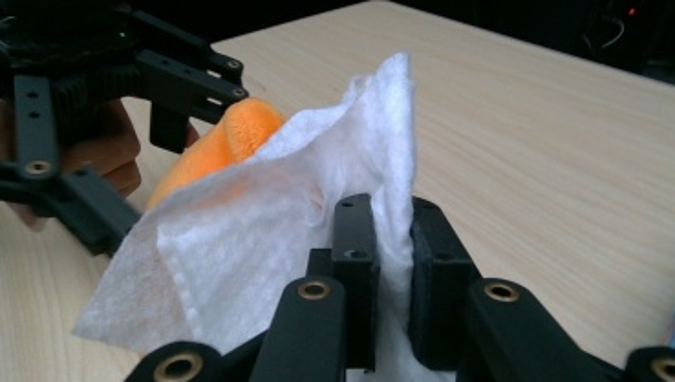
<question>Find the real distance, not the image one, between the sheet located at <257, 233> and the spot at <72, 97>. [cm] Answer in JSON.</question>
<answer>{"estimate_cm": 11.1}</answer>
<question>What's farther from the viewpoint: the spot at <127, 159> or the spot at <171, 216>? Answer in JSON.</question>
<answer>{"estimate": "spot at <127, 159>"}</answer>
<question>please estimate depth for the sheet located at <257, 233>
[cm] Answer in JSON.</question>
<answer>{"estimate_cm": 11.0}</answer>
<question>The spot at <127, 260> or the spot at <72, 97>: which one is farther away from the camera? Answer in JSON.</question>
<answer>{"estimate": "spot at <72, 97>"}</answer>
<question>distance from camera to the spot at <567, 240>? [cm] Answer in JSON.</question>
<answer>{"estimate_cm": 24.6}</answer>
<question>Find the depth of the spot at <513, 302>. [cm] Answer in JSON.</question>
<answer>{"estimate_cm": 6.5}</answer>
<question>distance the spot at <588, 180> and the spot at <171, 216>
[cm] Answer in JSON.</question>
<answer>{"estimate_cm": 29.5}</answer>
